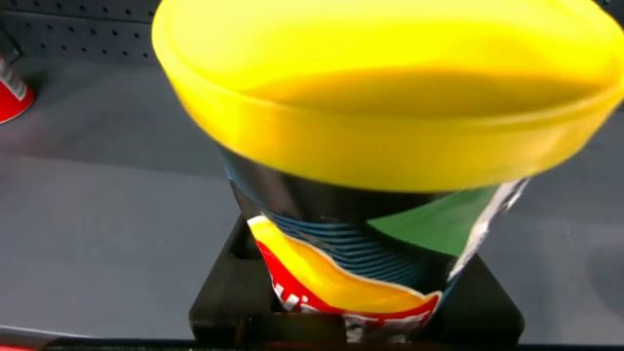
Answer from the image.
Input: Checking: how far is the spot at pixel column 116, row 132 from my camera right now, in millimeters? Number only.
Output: 319
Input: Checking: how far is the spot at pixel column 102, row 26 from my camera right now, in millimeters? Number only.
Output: 364
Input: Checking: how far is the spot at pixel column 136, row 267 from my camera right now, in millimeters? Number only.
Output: 232
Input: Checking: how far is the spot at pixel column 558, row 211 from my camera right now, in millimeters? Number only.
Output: 287
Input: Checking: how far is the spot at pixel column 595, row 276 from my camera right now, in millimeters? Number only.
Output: 249
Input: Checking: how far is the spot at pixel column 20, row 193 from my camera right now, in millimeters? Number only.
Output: 267
